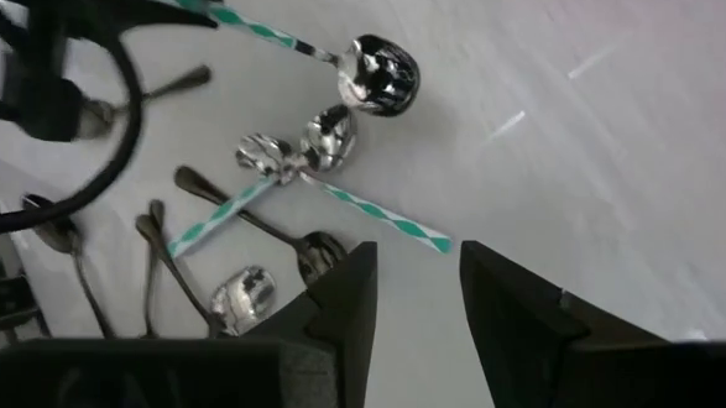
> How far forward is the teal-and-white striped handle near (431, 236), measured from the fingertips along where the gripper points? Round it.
The teal-and-white striped handle near (431, 236) is 14 cm ahead.
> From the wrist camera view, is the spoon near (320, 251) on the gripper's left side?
yes
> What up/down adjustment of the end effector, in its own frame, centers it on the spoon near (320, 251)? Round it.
The gripper's vertical error to the spoon near (320, 251), expressed in its own frame, is 8 cm down.
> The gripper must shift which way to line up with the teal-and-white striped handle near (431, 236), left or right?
For the teal-and-white striped handle near (431, 236), it's right.
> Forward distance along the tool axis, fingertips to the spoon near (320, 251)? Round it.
15 cm or so.
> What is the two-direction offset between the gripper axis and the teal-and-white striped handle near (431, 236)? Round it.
To center the teal-and-white striped handle near (431, 236) on the tool axis, the gripper moves 2 cm to the right and 7 cm down.
